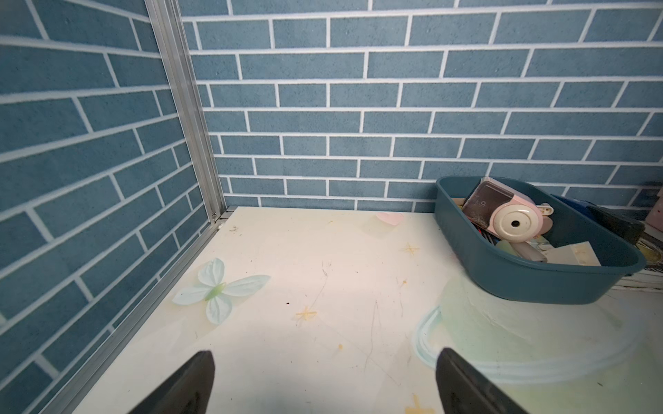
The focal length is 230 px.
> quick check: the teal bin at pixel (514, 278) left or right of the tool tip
right
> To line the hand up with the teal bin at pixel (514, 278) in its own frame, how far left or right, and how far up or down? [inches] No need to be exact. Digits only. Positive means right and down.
[8, 3]
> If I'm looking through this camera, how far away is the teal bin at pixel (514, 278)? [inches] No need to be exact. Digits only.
10
